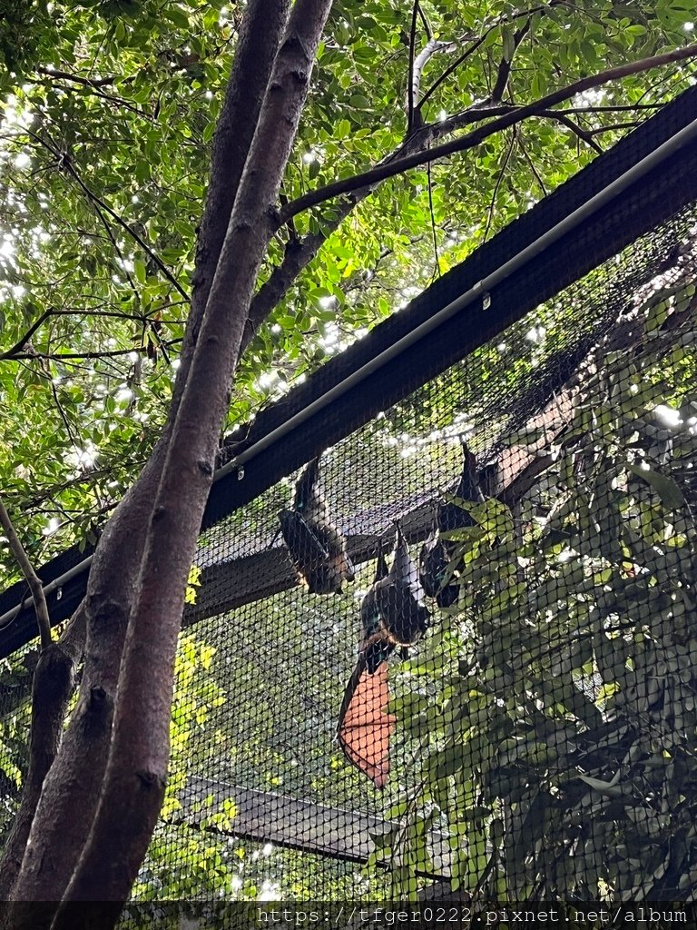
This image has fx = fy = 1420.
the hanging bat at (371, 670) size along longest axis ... 0.43 metres
